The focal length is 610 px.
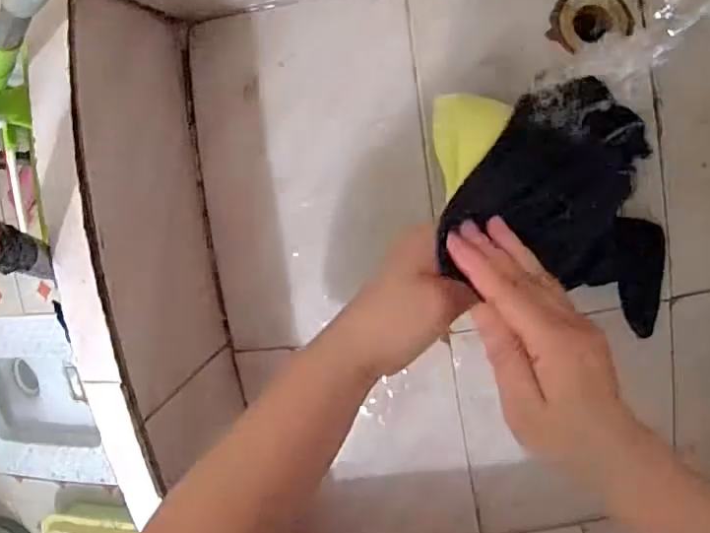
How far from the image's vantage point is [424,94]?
0.481 m

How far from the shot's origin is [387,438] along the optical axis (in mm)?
808

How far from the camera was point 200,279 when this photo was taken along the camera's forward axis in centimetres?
51.7

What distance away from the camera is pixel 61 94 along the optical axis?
1.135 ft

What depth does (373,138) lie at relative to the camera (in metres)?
0.496

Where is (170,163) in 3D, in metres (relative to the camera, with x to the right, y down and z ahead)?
(-0.156, -0.080, 0.483)

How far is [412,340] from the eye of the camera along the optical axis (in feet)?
1.051

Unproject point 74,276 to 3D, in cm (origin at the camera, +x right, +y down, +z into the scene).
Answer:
(-18.8, 1.2, 37.3)

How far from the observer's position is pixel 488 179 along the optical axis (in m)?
0.329

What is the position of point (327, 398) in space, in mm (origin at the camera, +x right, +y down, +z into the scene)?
(-16, 69, 315)

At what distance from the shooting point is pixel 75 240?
0.364m

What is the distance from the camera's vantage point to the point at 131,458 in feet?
1.298
